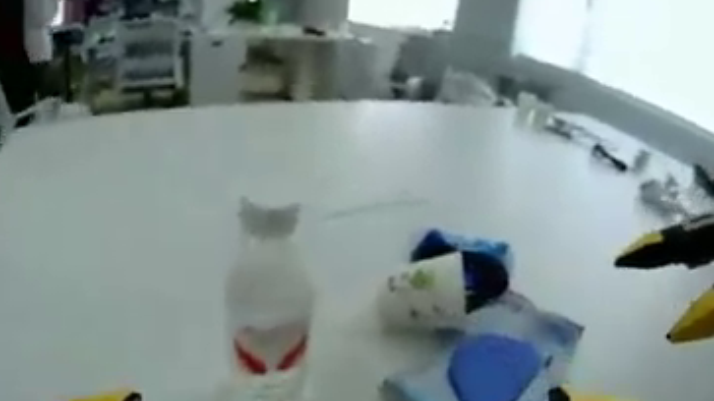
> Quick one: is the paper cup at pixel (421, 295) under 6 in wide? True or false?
true
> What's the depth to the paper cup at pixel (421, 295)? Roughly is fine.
around 36 cm
